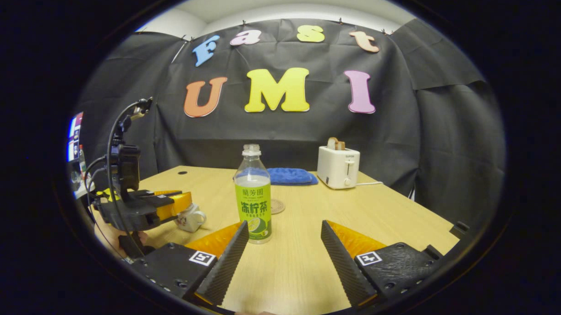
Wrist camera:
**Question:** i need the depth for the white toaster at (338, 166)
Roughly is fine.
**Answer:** 49 centimeters

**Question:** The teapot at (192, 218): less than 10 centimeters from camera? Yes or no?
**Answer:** no

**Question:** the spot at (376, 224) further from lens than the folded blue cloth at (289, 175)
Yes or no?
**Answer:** no

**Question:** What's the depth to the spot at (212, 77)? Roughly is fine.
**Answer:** 77 centimeters

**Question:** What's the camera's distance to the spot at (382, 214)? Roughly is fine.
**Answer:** 30 centimeters

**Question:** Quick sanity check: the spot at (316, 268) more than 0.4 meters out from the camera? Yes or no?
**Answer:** no

